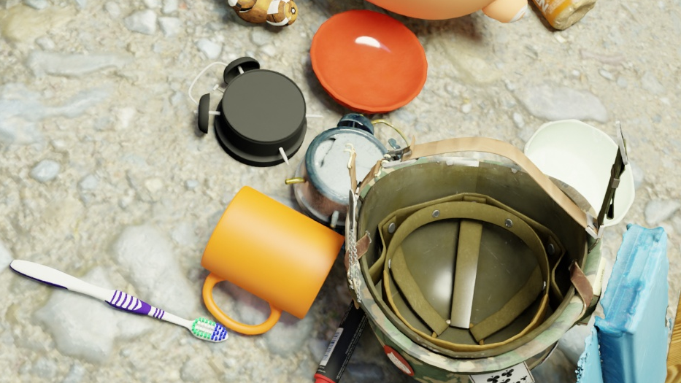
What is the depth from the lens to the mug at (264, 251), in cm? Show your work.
Edges: (292, 208), (228, 329)
Real span across the line of sight: about 11.5 cm
Span in pixels = sqrt((292 - 228)^2 + (329 - 208)^2) = 137 px
Focal length: about 670 px
Distance from the camera = focal length * real span / span in pixels = 670 * 11.5 / 137 = 56.2 cm
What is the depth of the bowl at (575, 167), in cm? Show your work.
Edges: (537, 129), (628, 212)
Real span across the line of sight: about 12.3 cm
Span in pixels = sqrt((628 - 537)^2 + (212 - 129)^2) = 123 px
Distance from the camera = focal length * real span / span in pixels = 670 * 12.3 / 123 = 67.0 cm
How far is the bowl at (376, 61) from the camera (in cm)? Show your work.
Edges: (310, 62), (427, 62)
Real span across the line of sight: about 12.0 cm
Span in pixels = 427 - 310 = 117 px
Distance from the camera = focal length * real span / span in pixels = 670 * 12.0 / 117 = 68.7 cm
